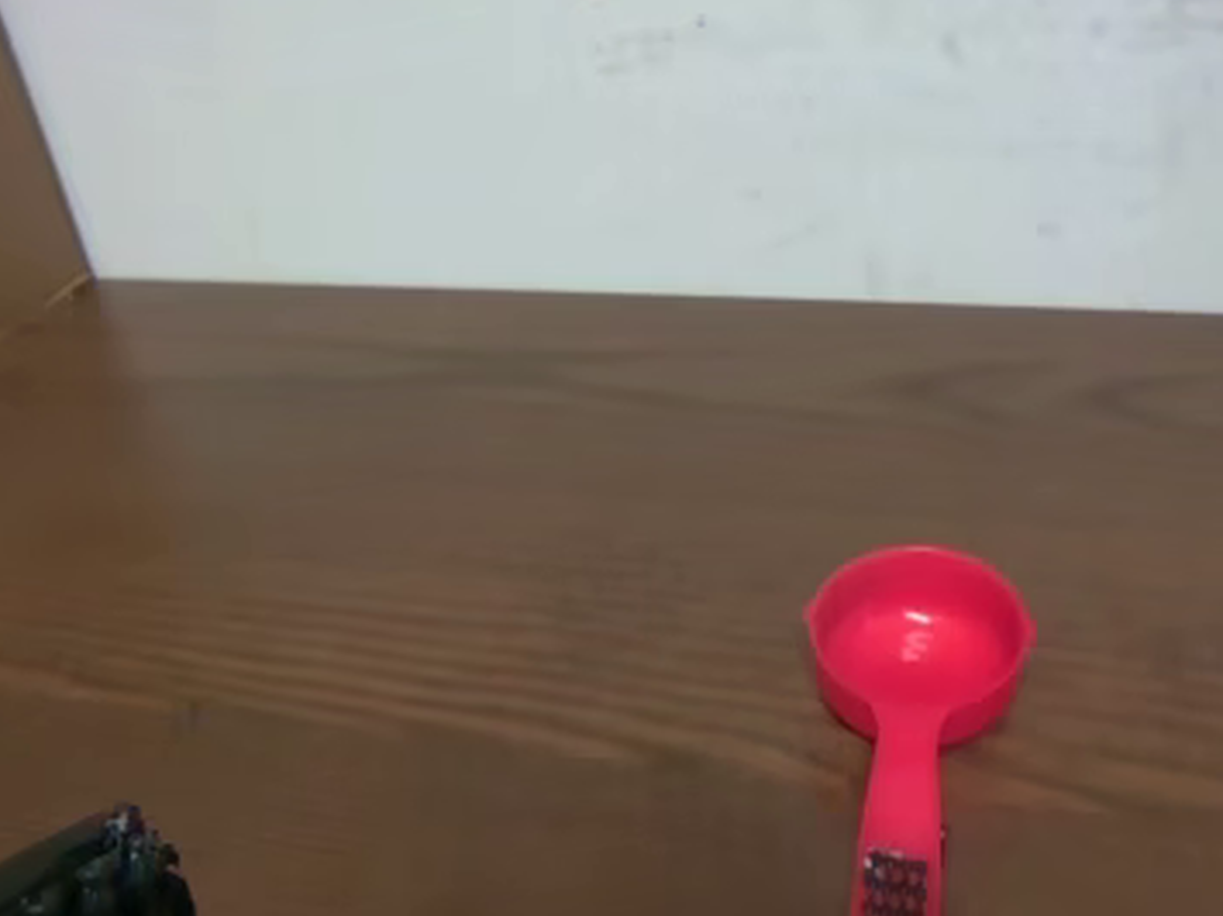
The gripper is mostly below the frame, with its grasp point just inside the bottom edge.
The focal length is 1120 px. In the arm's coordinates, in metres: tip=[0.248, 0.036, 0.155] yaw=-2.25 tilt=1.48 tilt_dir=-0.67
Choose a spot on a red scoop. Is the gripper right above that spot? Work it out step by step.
Red scoop: at (918, 618)
Spot straight below the gripper: below the image
Gap right in the image ≈ 0.057 m
Gap up in the image ≈ 0.219 m
Image right, in the arm's axes = (cos(yaw), sin(yaw)) = (cos(-2.25), sin(-2.25)) = (-0.628, -0.778)
Image up, in the arm's axes = (-sin(yaw), cos(yaw)) = (0.778, -0.628)
Move = gap right · image right + gap up · image up = 0.057 · (-0.628, -0.778) + 0.219 · (0.778, -0.628) = (0.135, -0.182) m
Target = tip + move = (0.248, 0.036) + (0.135, -0.182) = (0.383, -0.146) m
Length of the move = √(0.135² + (-0.182)²) = 0.227 m
Lined up (within 0.02 m)? 0.227 ≥ 0.02, so no
